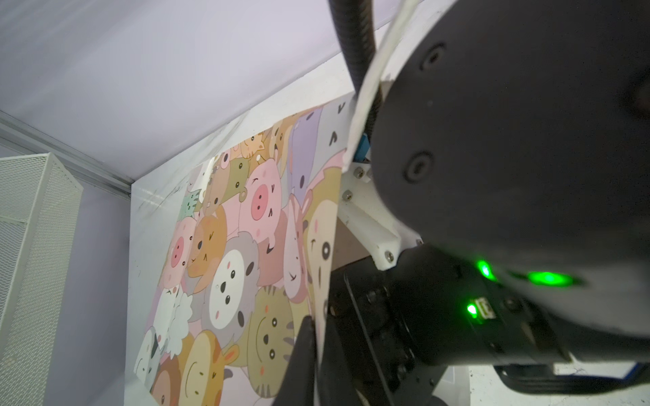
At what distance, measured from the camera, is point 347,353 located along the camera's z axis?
106mm

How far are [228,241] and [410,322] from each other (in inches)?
7.32

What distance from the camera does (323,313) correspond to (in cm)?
8.4

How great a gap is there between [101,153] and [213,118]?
233mm

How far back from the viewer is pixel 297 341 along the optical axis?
0.078 metres

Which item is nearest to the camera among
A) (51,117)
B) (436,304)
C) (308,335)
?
(308,335)

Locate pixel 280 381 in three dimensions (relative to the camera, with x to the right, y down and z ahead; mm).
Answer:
(-23, 104, 141)

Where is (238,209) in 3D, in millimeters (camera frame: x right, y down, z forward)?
(-85, 9, 242)

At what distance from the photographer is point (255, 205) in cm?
22.1

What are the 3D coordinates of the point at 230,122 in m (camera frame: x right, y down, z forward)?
(-0.187, -0.151, 0.483)

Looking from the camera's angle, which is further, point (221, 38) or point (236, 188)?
point (221, 38)

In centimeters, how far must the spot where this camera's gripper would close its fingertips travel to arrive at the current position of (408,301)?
5.0

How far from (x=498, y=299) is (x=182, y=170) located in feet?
1.738

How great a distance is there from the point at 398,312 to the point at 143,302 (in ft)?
1.429

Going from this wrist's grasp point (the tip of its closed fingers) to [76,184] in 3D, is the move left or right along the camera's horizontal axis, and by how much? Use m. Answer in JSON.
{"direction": "left", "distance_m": 0.324}

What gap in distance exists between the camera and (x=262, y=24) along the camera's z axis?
40.4 cm

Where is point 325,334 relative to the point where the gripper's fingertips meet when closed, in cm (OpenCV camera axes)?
(0.3, -0.8, -1.6)

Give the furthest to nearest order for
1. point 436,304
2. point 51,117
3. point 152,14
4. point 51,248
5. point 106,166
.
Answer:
point 106,166
point 51,117
point 152,14
point 51,248
point 436,304

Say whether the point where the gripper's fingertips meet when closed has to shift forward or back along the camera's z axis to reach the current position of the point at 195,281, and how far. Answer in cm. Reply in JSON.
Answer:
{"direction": "forward", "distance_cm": 16.9}

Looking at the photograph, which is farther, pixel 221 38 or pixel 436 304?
pixel 221 38

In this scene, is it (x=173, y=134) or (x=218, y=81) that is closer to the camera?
(x=218, y=81)

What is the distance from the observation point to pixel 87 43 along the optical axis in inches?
13.48

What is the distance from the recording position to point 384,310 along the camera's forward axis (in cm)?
11.5

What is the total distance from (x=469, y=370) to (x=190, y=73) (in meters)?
0.572

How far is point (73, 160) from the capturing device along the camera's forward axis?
0.438 metres

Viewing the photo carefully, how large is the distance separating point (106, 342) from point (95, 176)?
0.307m

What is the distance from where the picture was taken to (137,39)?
359 millimetres
